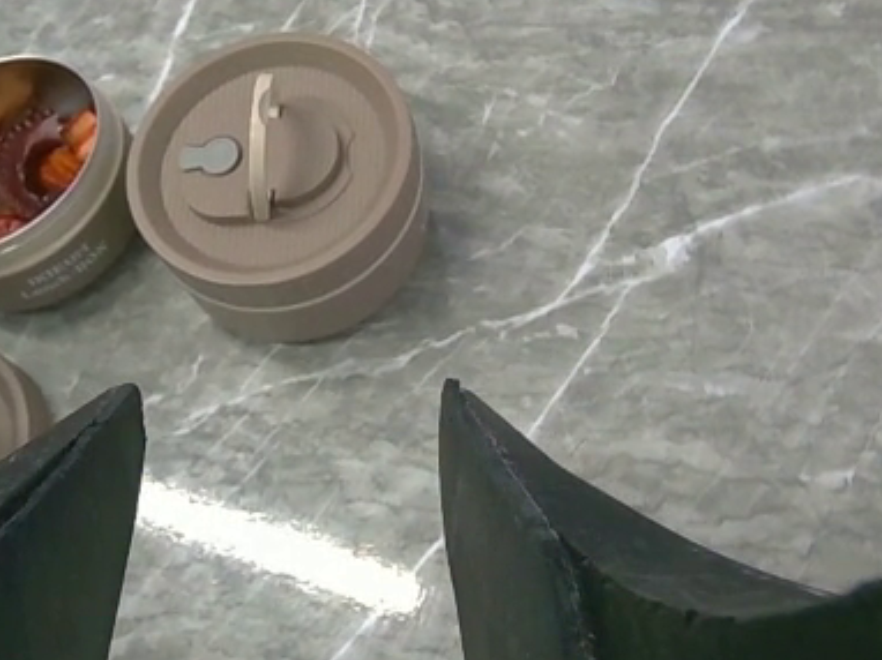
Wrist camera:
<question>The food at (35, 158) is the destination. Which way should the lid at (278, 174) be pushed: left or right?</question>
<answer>Left</answer>
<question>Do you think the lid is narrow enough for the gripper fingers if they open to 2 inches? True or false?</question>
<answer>False</answer>
